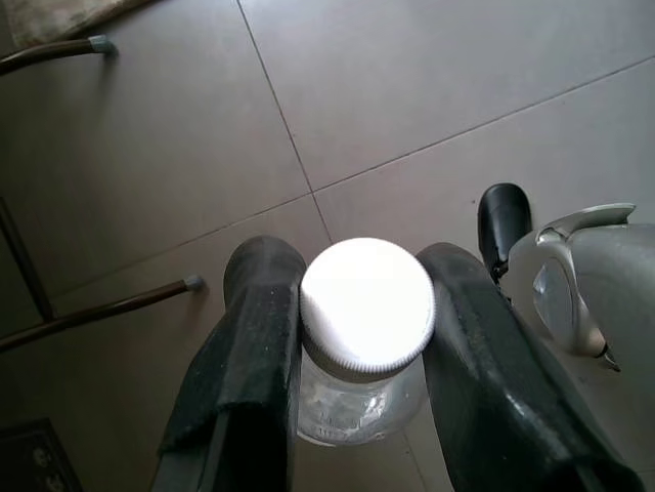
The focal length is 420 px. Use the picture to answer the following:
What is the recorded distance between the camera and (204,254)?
2.372 ft

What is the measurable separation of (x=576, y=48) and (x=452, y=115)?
18.4 centimetres

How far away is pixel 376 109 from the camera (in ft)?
2.060

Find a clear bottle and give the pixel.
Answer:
(360,394)

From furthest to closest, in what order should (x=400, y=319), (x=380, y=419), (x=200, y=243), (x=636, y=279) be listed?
(x=200, y=243)
(x=636, y=279)
(x=380, y=419)
(x=400, y=319)

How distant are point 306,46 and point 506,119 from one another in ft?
1.035

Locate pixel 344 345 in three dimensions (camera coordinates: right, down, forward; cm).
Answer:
(0.2, 1.8, 7.6)

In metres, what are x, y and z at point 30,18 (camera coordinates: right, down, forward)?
(-0.499, -0.374, 0.686)

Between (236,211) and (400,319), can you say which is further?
(236,211)

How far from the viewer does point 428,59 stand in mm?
603

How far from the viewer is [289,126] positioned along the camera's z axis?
2.150 ft

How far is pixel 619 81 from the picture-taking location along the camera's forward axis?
22.47 inches

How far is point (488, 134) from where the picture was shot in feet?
1.994

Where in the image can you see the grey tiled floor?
(430, 93)

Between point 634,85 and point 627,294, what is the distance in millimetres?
518

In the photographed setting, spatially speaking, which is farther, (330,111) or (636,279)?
(330,111)

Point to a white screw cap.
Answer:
[366, 303]

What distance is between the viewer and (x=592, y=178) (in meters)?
0.595

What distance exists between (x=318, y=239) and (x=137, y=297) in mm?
301

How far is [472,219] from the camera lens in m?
0.632
